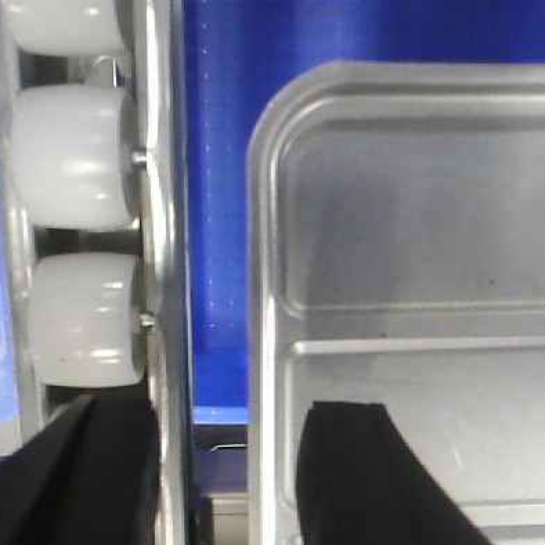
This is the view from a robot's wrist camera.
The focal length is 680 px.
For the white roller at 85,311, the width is 24 mm.
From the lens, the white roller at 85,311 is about 150 mm away.
